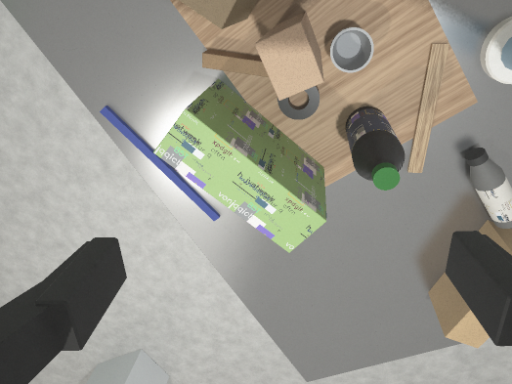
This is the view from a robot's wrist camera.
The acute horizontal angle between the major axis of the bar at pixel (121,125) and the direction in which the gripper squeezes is 51 degrees.
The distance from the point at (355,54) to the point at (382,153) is 7 inches.
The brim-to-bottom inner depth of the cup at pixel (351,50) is 2 inches.
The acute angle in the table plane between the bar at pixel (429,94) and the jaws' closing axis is 89 degrees.
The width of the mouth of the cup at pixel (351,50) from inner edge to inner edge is 2 inches.
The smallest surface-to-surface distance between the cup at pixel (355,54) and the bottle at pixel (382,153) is 3 inches.
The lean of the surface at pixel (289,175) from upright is 0 degrees.
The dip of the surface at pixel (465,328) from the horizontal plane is 0 degrees.
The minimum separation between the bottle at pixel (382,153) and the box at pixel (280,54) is 4 inches.
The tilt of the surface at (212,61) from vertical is 90 degrees.
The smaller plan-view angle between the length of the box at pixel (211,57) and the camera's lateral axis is 6 degrees.
